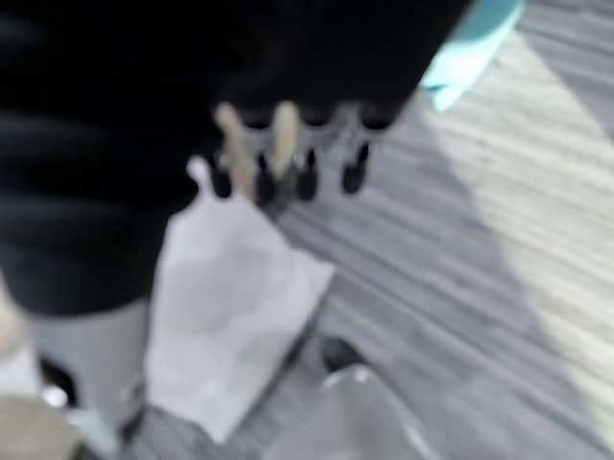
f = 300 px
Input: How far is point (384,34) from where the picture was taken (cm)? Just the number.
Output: 6.9
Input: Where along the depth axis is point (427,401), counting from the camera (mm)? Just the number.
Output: 532
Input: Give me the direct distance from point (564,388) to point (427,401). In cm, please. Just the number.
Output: 21.7
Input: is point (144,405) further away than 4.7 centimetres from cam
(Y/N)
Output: Y.
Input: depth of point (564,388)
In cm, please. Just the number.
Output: 49.3
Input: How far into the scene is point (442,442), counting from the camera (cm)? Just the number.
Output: 50.6
